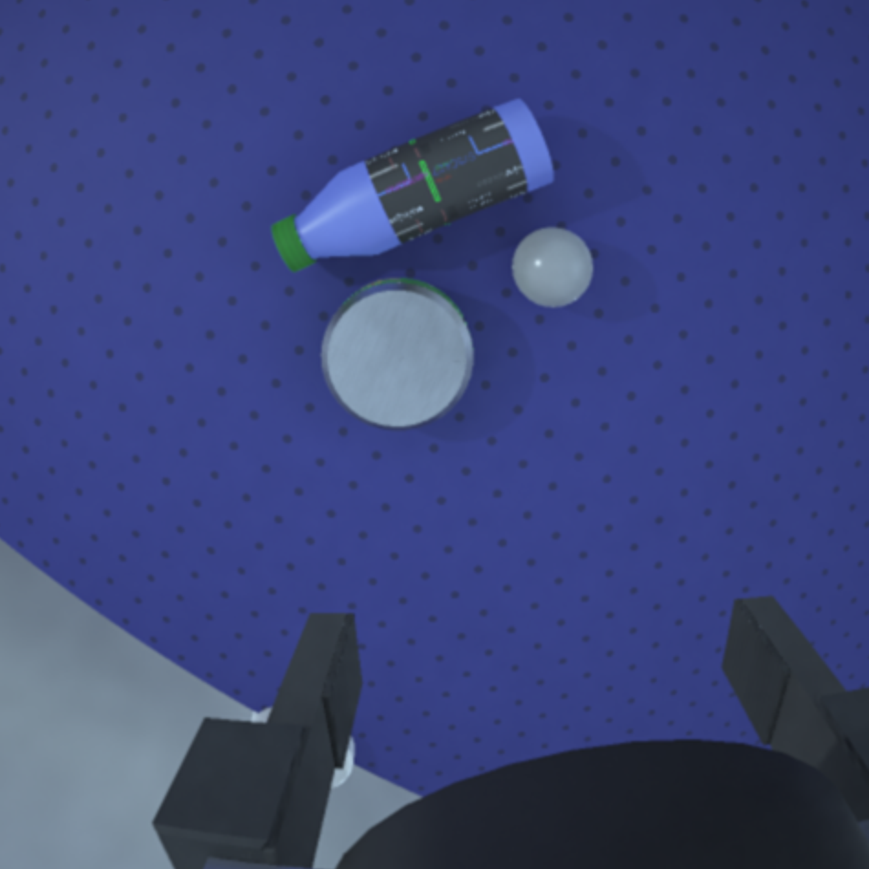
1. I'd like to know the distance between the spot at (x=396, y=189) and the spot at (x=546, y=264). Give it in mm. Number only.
88
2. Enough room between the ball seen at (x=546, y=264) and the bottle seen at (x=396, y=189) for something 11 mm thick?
yes
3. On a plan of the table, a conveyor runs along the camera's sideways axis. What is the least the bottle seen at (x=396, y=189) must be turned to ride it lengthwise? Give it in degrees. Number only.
24
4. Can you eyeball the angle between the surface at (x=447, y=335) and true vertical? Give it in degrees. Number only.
90
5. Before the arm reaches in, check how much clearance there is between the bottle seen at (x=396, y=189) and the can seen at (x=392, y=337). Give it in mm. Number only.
16
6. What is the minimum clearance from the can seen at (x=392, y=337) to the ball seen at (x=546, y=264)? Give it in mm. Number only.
36
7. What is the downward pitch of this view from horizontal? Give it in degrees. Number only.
71
